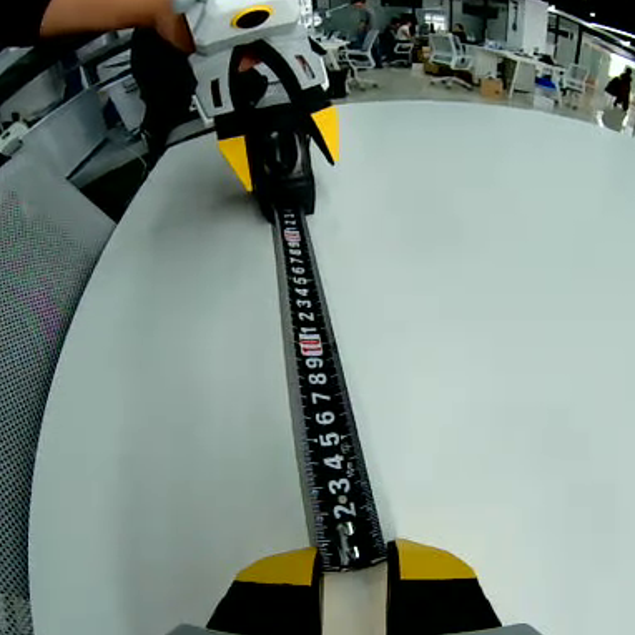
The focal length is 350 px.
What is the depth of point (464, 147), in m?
0.302
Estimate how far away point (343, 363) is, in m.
0.169
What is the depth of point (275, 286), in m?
0.201
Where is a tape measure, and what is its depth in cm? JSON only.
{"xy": [346, 531], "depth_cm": 11.5}
